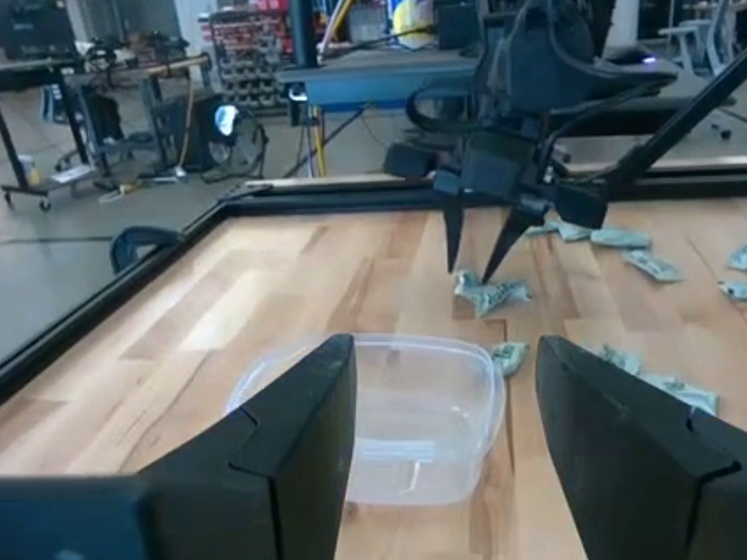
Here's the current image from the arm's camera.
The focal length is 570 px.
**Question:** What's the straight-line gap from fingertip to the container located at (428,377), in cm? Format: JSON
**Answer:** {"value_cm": 24.7}

